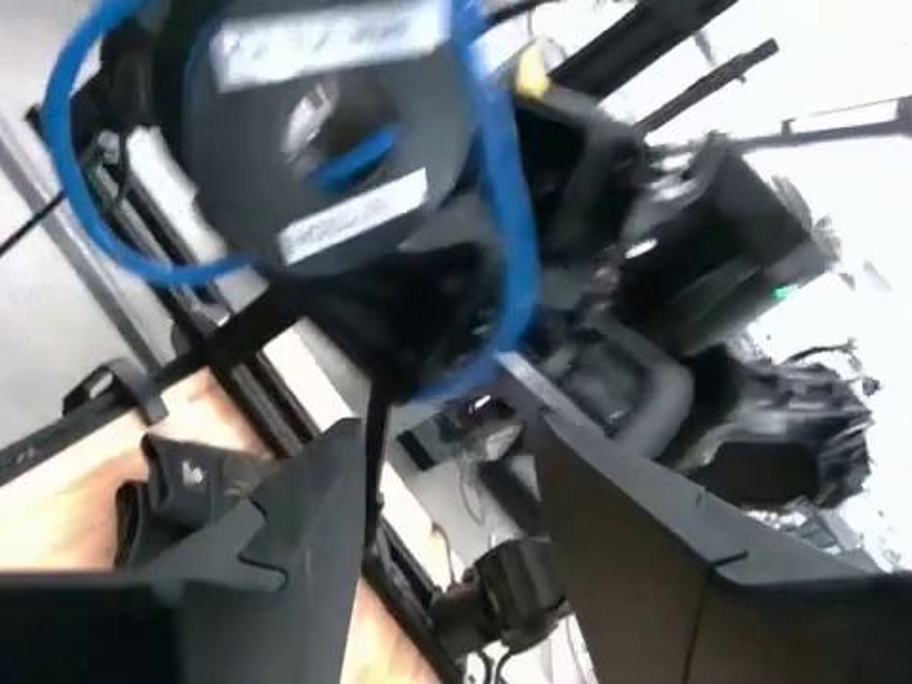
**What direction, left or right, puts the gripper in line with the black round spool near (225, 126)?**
left

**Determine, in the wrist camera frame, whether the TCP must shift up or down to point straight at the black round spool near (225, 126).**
up

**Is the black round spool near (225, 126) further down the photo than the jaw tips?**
no

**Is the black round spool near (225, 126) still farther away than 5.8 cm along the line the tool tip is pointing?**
no

